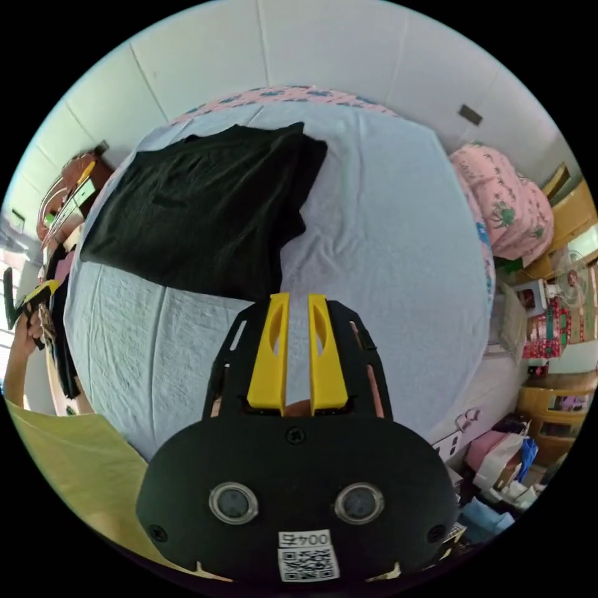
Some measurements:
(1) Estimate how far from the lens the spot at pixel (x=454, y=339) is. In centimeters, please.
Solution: Estimated at 24.8 centimeters.
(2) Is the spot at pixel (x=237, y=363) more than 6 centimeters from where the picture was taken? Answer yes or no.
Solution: Yes
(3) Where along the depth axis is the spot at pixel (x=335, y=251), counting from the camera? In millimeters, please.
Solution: Approximately 278 millimeters.
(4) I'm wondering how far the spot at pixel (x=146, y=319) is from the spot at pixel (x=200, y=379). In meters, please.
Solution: Looks like 0.173 meters.
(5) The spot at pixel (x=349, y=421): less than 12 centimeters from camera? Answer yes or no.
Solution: Yes
